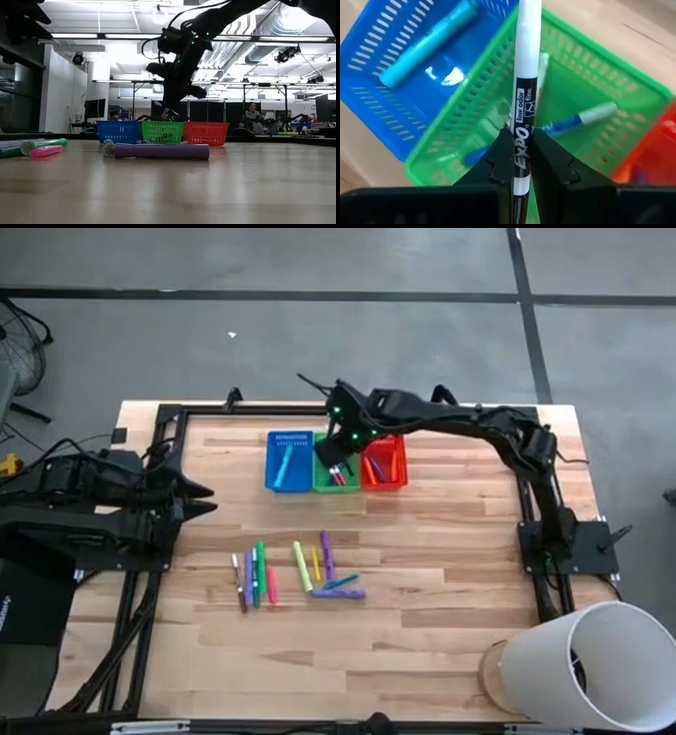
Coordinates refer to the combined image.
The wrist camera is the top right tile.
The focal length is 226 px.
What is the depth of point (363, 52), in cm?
20.4
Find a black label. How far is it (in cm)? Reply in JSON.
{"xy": [525, 82], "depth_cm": 8.6}
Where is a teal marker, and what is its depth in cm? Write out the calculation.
Location: (425, 41)
Opposite edges: (383, 84), (475, 1)
Size in pixels = √((475 − 383)² + (84 − 1)²) = 124 px
Actual size ≈ 12.1 cm
Depth = focal length × actual size ÷ size in pixels = 226 × 12.1 ÷ 124 = 22.1 cm
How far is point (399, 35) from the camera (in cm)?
22.0
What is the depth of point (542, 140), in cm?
9.1
